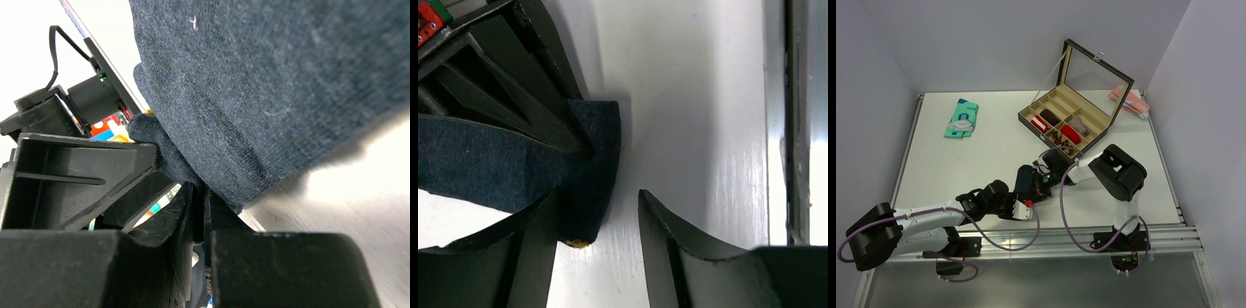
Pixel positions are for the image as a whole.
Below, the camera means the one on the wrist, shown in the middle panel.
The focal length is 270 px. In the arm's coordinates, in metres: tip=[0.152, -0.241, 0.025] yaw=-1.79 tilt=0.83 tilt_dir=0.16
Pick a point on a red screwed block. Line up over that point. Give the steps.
Red screwed block: at (419, 26)
Where the gripper would land: (605, 191)
Gap right in the image ≈ -0.038 m
Gap up in the image ≈ 0.070 m
Image right, in the arm's axes = (cos(yaw), sin(yaw)) = (cos(-1.79), sin(-1.79)) = (-0.217, -0.976)
Image up, in the arm's axes = (-sin(yaw), cos(yaw)) = (0.976, -0.217)
Move = gap right · image right + gap up · image up = -0.038 · (-0.217, -0.976) + 0.070 · (0.976, -0.217) = (0.077, 0.022) m
New position = tip + move = (0.152, -0.241) + (0.077, 0.022) = (0.229, -0.219) m
Distance to move = √(0.077² + 0.022²) = 0.080 m
Lined up before moving (within 0.02 m)? 0.080 ≥ 0.02, so no
